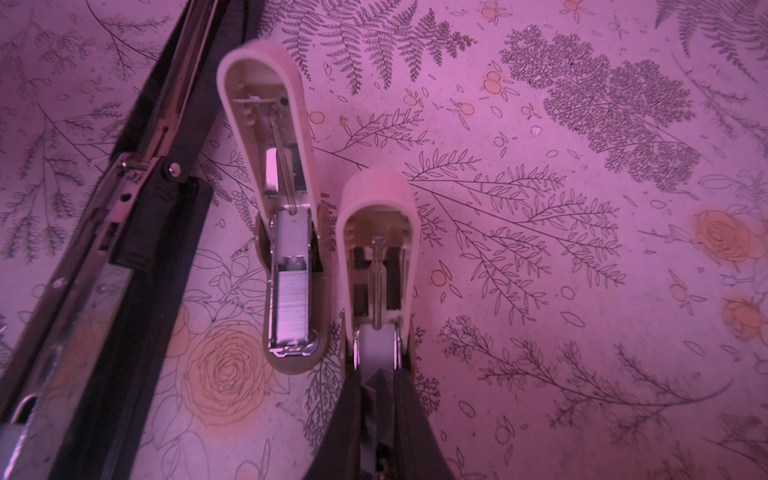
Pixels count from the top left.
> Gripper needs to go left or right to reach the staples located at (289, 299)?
left
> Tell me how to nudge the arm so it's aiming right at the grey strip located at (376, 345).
right: 0.0 cm; up: 1.1 cm
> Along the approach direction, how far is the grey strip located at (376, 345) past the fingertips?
0.7 cm
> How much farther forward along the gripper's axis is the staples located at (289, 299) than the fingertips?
2.4 cm
